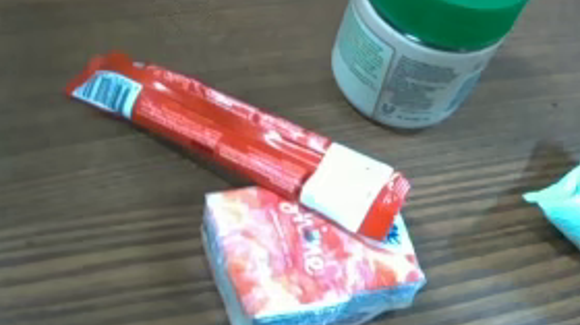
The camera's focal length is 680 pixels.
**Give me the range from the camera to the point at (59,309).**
9.6 inches

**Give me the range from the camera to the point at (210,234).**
9.8 inches

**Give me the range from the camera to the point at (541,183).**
12.4 inches

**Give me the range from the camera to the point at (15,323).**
9.4 inches

